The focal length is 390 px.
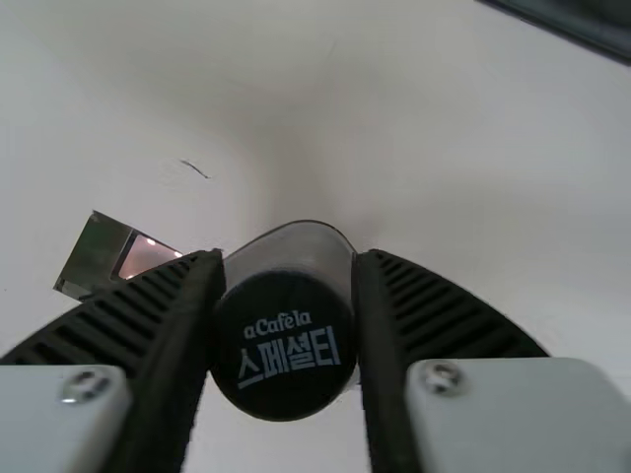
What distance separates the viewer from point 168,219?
262 millimetres

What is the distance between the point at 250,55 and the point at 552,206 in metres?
0.233

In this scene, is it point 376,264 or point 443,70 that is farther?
point 443,70

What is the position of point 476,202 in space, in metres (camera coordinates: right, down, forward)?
(0.109, -0.023, 0.263)

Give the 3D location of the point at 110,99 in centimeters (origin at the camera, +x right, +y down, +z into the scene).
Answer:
(-14.3, -9.6, 26.8)

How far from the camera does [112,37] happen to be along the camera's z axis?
0.271 metres

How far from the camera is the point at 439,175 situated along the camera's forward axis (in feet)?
0.866

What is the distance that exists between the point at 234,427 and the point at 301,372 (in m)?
0.188

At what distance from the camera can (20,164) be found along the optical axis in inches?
10.43

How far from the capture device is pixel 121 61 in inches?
10.62

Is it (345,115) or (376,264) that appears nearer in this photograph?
(376,264)

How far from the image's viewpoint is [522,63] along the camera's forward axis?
26.9 cm

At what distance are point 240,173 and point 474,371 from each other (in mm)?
225

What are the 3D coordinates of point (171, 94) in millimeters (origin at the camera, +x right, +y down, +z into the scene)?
(-101, -99, 268)

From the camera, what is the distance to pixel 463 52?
0.885 ft

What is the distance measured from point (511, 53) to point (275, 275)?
26.6 cm

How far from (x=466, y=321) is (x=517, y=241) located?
20.7 centimetres

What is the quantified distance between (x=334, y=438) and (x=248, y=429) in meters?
0.057

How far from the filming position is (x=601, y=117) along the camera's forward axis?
0.875 ft

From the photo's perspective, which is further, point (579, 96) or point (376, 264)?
point (579, 96)

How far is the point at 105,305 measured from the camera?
0.087 metres
